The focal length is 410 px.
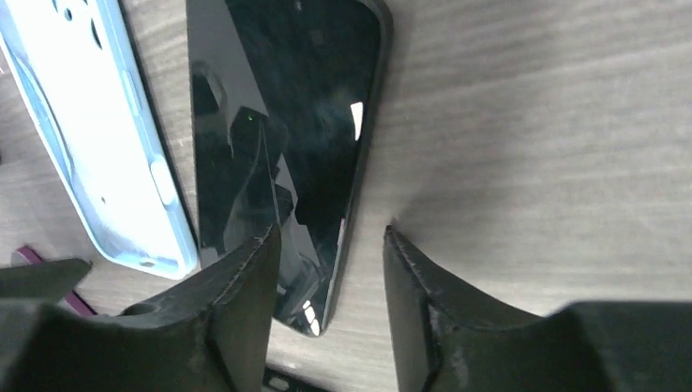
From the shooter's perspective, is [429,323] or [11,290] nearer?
[429,323]

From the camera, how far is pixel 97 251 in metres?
0.255

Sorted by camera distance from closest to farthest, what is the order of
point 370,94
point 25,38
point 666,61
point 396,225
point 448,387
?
1. point 448,387
2. point 666,61
3. point 370,94
4. point 396,225
5. point 25,38

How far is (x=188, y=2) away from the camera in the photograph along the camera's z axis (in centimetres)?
13.9

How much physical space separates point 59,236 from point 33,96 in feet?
0.372

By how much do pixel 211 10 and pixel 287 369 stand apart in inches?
7.17

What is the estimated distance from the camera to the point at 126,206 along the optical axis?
21.2 cm

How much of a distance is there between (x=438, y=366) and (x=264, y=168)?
109mm

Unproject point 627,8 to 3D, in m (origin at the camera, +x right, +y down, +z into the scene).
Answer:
(0.067, -0.045, 0.097)

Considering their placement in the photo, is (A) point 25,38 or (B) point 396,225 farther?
(A) point 25,38

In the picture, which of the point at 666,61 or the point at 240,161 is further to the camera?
the point at 240,161

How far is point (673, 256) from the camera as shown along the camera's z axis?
0.117 metres

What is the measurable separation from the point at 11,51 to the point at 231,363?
0.200m

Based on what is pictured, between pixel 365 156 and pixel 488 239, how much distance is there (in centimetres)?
5.0

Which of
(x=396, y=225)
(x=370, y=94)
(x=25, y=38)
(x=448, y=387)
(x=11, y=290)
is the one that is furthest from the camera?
(x=11, y=290)

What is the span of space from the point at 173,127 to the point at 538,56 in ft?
0.475

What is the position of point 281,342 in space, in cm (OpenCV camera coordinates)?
(-3.4, 7.8, 21.4)

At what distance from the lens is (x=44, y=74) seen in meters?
0.188

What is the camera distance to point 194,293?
85mm

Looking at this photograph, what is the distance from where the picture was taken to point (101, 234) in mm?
233

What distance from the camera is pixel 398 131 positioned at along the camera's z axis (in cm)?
13.4

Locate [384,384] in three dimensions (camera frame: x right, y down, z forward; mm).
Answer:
(19, 90, 194)

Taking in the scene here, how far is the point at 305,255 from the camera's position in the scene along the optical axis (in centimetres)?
16.7
